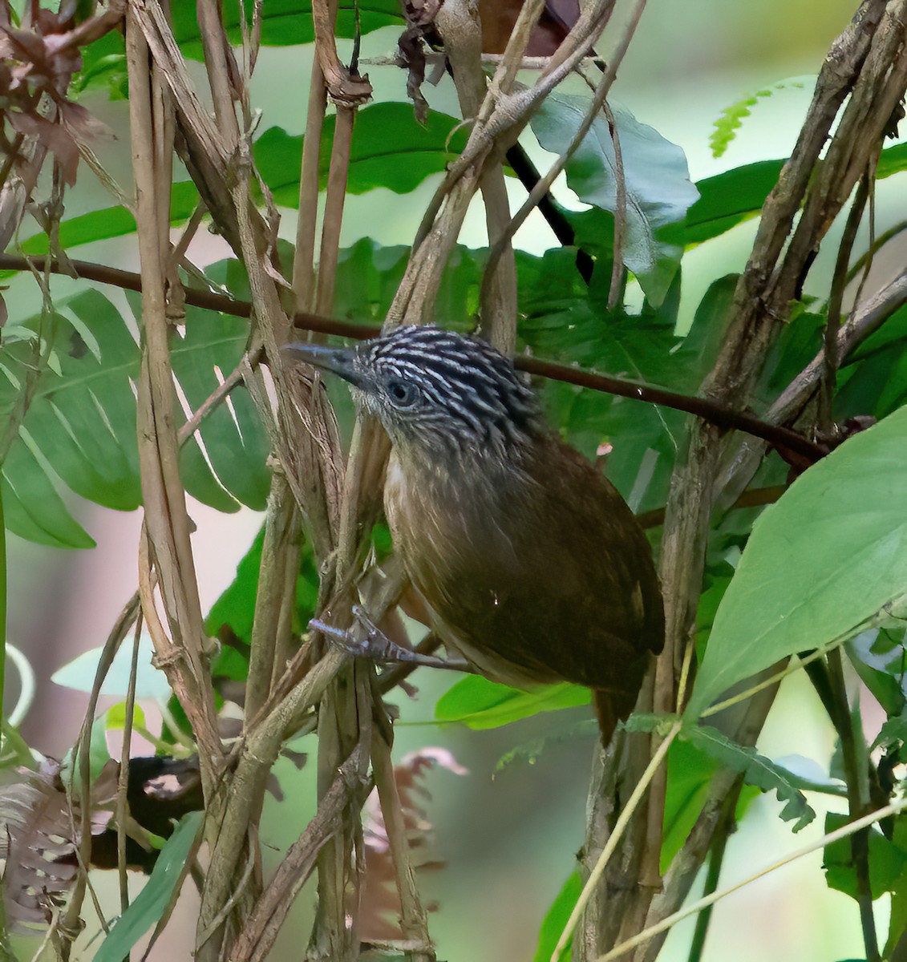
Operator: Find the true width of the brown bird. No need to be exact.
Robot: About 0.06 m across.
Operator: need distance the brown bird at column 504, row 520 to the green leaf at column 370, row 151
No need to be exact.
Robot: Roughly 0.15 m.
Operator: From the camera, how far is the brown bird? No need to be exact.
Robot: Roughly 0.34 m from the viewpoint.
